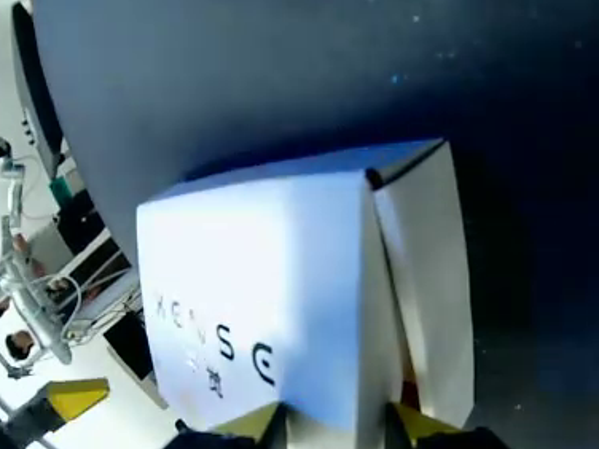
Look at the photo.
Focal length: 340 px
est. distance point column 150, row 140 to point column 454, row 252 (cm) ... 23.7
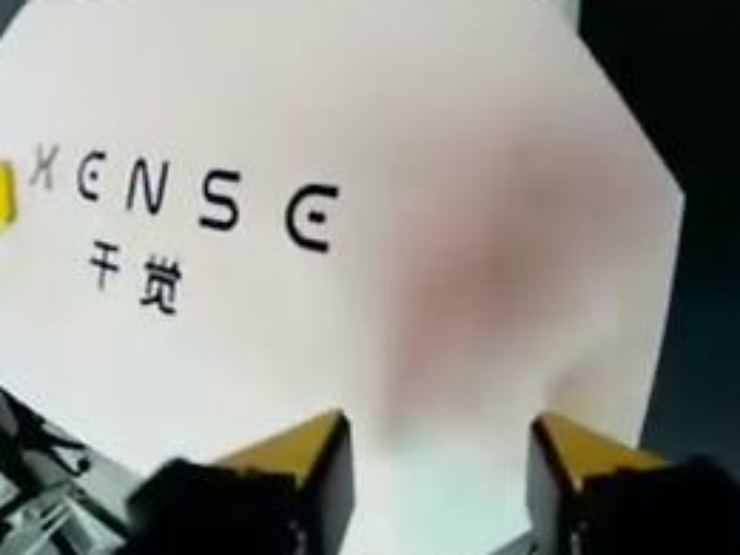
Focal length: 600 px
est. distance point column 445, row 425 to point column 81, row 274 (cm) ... 12.9
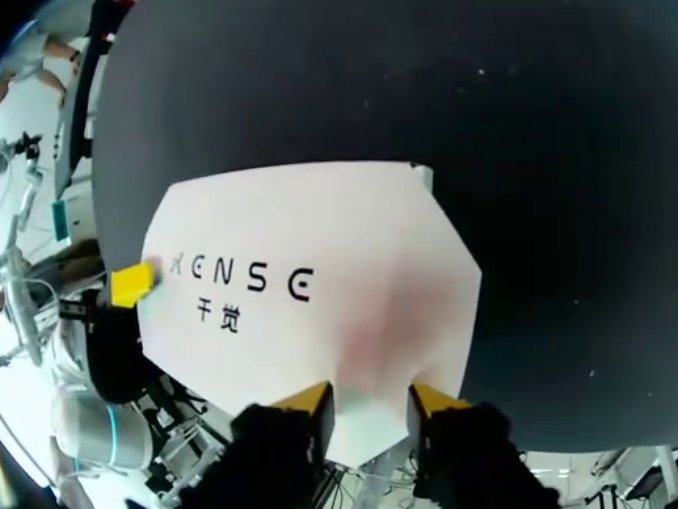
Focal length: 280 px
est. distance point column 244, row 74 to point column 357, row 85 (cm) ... 10.7
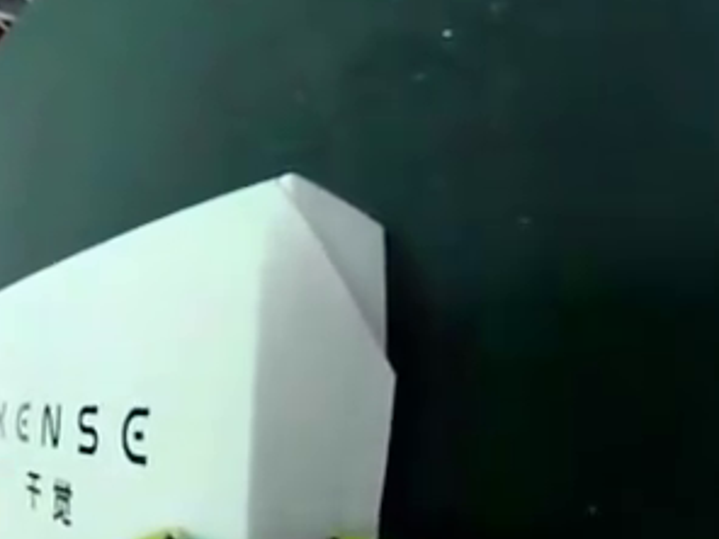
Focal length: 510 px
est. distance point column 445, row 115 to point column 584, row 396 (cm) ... 8.5
